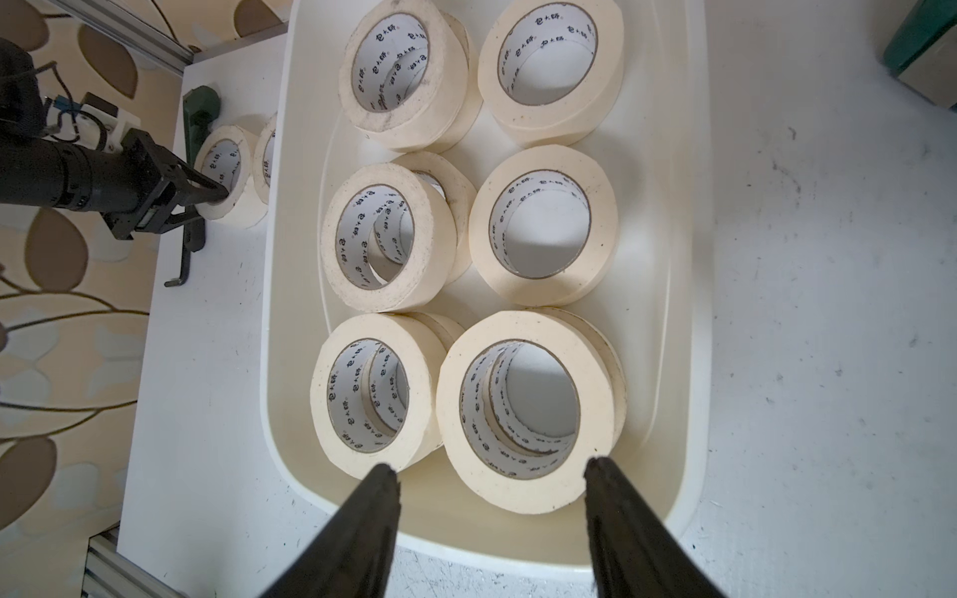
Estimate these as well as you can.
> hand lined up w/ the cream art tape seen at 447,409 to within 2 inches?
no
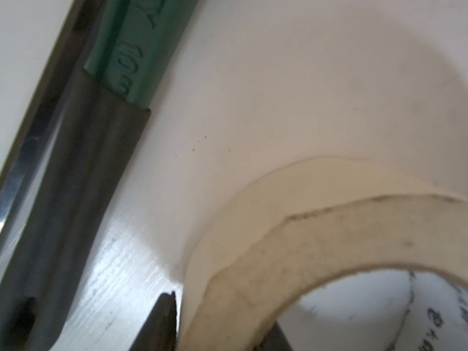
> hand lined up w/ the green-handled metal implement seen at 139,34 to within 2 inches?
no
